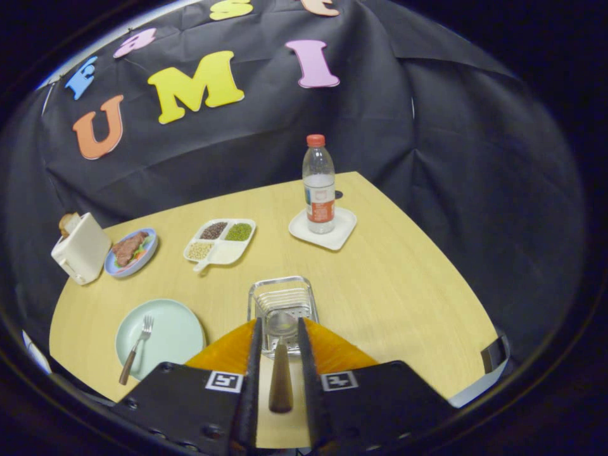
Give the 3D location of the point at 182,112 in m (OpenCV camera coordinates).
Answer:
(-0.450, -0.522, 0.553)

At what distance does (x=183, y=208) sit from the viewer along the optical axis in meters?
0.624

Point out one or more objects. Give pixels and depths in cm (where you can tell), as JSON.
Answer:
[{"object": "fork", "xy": [137, 349], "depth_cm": 19.7}, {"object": "white toaster", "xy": [80, 248]}, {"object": "spoon", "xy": [280, 380]}, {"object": "pale green plate", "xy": [178, 335], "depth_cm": 24.1}, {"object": "water bottle", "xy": [319, 187]}, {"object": "wire cutlery holder", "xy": [280, 282]}]

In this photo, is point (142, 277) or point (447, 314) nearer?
point (447, 314)

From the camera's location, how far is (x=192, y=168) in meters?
0.698

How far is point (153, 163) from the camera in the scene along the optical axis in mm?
622

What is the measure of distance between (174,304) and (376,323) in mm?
337

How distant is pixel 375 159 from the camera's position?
2.759ft

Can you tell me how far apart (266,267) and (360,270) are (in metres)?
0.175

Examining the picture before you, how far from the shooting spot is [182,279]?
357mm

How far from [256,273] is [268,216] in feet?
0.677

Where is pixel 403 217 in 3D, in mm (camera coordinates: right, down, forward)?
(247, -31, 465)

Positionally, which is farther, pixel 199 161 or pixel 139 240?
pixel 199 161

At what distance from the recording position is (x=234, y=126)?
0.656 m

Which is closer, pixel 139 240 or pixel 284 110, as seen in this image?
pixel 139 240

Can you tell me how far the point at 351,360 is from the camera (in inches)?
3.15

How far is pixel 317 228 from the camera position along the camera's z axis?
1.409ft

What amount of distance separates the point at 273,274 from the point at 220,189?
23.16 inches
